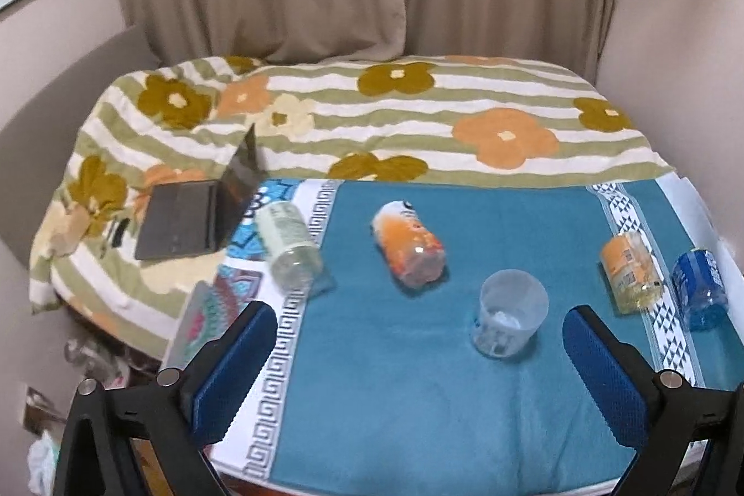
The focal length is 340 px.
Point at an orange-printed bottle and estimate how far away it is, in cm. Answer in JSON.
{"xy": [413, 252], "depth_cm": 34.3}
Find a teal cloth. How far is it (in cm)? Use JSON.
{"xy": [397, 412], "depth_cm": 27.6}
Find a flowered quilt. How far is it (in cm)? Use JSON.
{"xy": [450, 119], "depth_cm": 95.5}
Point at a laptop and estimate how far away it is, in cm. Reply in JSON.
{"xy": [189, 217], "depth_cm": 69.5}
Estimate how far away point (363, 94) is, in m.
1.064
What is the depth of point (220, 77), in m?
1.196
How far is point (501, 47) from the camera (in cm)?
141.1
